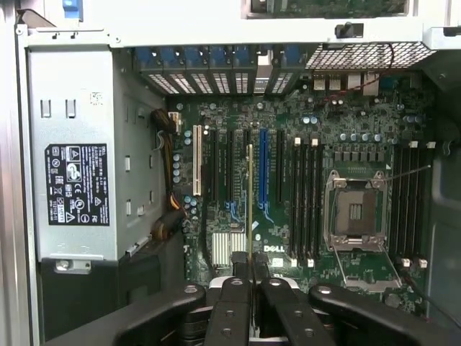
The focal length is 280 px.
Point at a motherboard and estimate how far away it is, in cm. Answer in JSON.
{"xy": [311, 178], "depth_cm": 35.3}
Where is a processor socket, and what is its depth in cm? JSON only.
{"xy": [356, 202], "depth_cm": 35.2}
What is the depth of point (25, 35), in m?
0.21
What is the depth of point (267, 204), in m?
0.36
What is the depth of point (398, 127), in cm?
34.4
